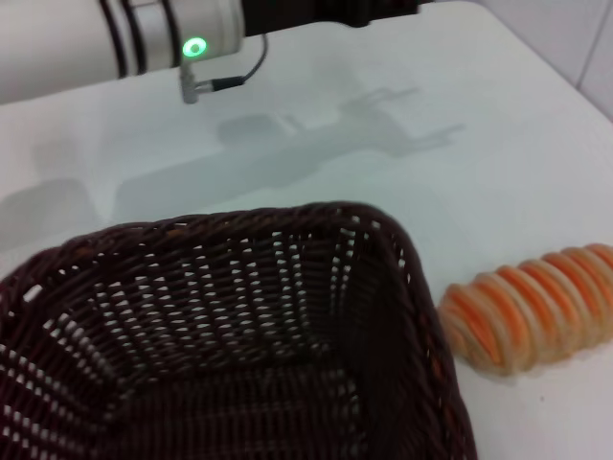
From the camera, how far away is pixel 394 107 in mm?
536

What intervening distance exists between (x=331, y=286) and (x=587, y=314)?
14.5cm

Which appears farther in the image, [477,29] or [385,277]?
[477,29]

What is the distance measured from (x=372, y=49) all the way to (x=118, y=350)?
0.41 metres

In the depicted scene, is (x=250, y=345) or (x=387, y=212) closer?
(x=250, y=345)

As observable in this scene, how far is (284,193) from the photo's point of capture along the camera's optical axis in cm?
45.6

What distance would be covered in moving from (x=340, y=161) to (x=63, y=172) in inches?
8.81

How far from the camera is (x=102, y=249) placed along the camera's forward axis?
29.7cm

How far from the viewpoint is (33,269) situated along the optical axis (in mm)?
291

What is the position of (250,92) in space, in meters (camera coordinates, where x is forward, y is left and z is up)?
(0.551, 0.059, 0.132)

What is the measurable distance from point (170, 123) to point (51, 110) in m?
0.11

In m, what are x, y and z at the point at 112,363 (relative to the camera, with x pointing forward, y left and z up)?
(0.338, 0.116, -0.076)

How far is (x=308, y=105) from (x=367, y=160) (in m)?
0.09

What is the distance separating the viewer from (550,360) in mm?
338

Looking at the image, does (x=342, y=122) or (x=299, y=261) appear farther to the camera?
(x=342, y=122)

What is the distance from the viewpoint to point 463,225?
432 millimetres

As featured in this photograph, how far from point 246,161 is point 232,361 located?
7.45 inches

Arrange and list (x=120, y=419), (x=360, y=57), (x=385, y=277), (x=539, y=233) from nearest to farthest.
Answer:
(x=385, y=277) < (x=120, y=419) < (x=539, y=233) < (x=360, y=57)

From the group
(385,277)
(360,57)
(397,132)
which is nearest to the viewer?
(385,277)

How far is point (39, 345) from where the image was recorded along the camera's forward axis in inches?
11.67

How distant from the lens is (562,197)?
1.490 feet

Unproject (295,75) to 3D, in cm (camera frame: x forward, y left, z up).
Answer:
(57.2, 1.7, 15.4)

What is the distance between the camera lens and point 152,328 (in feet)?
1.09
